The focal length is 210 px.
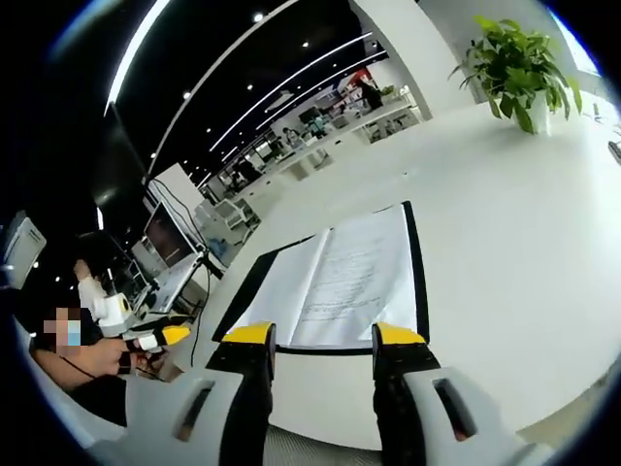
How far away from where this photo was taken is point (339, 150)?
2.33m

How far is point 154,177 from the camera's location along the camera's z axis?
338.4 centimetres

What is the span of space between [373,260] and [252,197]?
2.82 m

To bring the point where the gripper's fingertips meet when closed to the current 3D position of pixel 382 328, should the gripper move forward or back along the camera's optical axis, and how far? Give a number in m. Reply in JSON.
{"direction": "back", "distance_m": 0.029}

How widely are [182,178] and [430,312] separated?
5161 mm

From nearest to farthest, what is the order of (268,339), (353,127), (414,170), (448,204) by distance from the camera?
(268,339) < (448,204) < (414,170) < (353,127)

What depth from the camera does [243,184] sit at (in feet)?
15.62

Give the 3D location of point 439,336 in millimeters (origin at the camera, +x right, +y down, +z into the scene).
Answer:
(134, 110, 179)

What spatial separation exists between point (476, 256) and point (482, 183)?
0.20 metres

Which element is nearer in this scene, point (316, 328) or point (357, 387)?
point (357, 387)

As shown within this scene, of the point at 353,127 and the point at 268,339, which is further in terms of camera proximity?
the point at 353,127

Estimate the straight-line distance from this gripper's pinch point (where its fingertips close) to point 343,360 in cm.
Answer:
14.0

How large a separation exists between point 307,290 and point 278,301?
72 mm

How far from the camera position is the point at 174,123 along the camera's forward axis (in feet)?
7.87

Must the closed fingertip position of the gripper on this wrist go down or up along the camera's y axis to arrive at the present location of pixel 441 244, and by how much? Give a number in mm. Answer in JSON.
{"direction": "up", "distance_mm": 51}

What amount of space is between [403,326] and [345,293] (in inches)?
4.52

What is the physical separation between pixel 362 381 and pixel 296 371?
0.336ft

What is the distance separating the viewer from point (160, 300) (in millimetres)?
552

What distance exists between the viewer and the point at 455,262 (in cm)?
23.6

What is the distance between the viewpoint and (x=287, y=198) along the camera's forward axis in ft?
3.51

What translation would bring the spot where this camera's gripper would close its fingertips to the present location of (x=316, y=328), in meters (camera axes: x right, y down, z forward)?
(-0.006, 0.072, 0.154)

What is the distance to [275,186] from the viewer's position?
8.733 ft

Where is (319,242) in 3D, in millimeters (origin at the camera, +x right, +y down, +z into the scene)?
(3, 11, 479)

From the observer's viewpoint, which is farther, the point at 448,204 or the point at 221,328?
the point at 221,328

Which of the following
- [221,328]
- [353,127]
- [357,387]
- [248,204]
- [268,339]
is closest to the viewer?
[268,339]

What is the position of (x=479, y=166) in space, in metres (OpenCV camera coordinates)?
(0.374, -0.165, 0.345)

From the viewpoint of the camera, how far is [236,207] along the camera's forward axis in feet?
10.26
